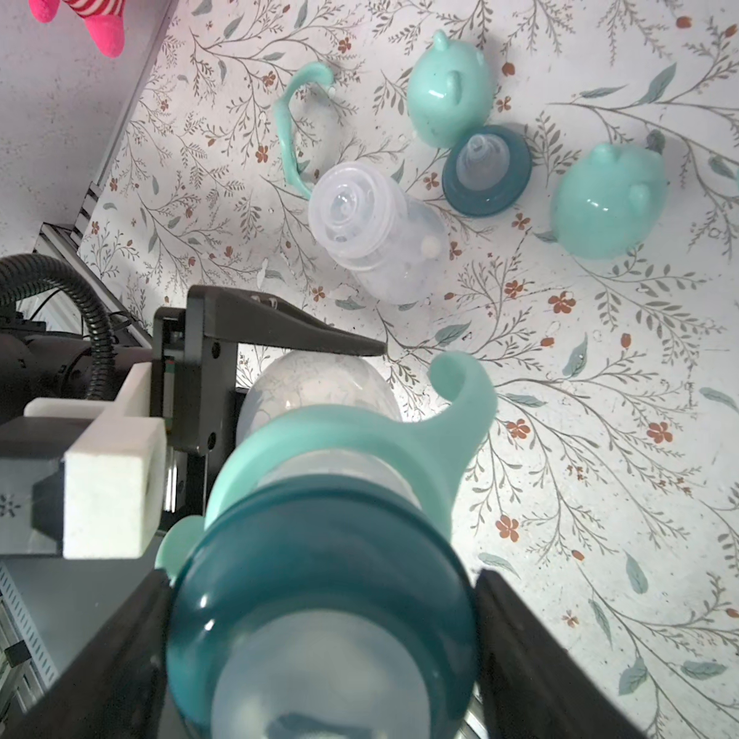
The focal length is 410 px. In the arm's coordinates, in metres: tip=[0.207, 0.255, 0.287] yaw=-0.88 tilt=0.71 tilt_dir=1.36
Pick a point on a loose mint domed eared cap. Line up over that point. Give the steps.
Loose mint domed eared cap: at (607, 198)
Going straight down, the gripper lands at: (326, 597)
Error right in the picture ≈ 0.084 m
Error up in the picture ≈ 0.161 m
Picture right, in the arm's axes = (cos(yaw), sin(yaw)) = (cos(-0.88), sin(-0.88)) = (0.637, -0.771)
Picture up, in the arm's axes = (-sin(yaw), cos(yaw)) = (0.771, 0.637)
Move = error right × picture right + error up × picture up = 0.084 × (0.637, -0.771) + 0.161 × (0.771, 0.637) = (0.178, 0.038) m
Goal = tip + move = (0.207, 0.255) + (0.178, 0.038) = (0.385, 0.293) m
Length of the move = √(0.178² + 0.038²) = 0.182 m
Already lined up (within 0.02 m)? 0.182 ≥ 0.02, so no
